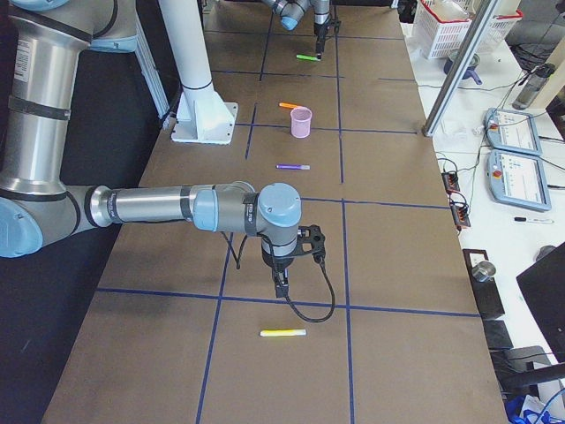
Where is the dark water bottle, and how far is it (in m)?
(531, 84), 1.643 m
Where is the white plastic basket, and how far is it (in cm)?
(440, 25), 180.6 cm
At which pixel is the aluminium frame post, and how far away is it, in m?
(429, 129), 1.411 m
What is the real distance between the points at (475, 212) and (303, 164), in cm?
73.3
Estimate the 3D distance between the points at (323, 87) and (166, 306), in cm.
125.1
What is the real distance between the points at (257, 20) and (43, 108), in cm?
180.8
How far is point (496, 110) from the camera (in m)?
1.650
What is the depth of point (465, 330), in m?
0.965
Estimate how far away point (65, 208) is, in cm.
65.3
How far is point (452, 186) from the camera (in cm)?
137.5
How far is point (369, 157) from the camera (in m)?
1.371
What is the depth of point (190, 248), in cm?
112.2
